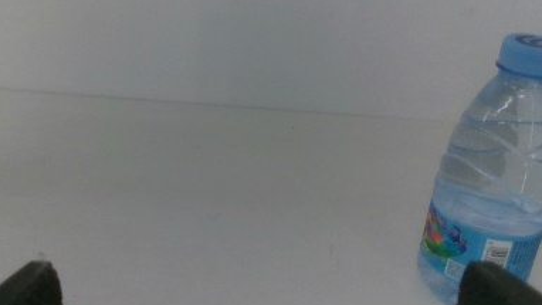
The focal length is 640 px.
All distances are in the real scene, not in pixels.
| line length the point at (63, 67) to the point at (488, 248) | 43.2 cm |
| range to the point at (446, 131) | 65.8 cm |
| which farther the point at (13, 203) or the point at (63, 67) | the point at (63, 67) |
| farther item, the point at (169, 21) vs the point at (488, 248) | the point at (169, 21) |
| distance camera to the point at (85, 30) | 60.3 cm |
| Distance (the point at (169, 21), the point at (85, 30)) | 8.2 cm |
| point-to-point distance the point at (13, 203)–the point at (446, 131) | 41.8 cm |
